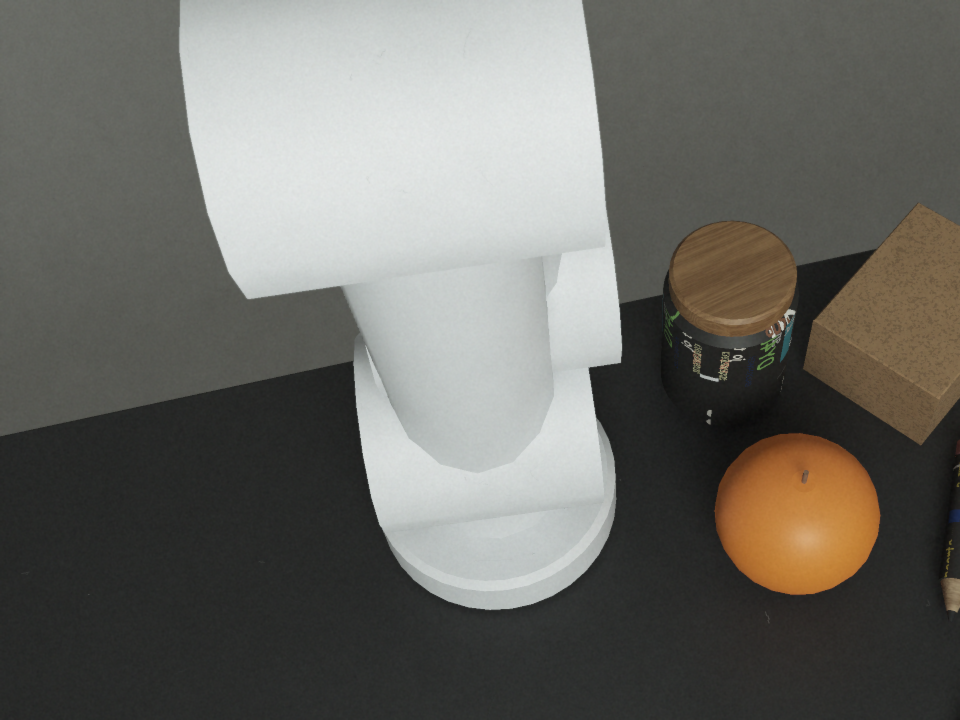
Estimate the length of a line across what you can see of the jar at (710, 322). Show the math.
True size ≈ 6.6 cm
Edges: (662, 320), (793, 326)
Size in the image = √((793 − 662)² + (326 − 320)²) = 131 px
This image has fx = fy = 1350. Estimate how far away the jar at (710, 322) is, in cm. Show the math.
Distance from the camera = focal length × true size / size in the image = 1350 × 6.6 / 131 = 68.0 cm
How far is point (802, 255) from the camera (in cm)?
167.0
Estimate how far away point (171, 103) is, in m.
1.908
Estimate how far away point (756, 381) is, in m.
0.706
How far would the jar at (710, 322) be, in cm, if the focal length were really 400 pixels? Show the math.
Distance from the camera = focal length × true size / size in the image = 400 × 6.6 / 131 = 20.2 cm
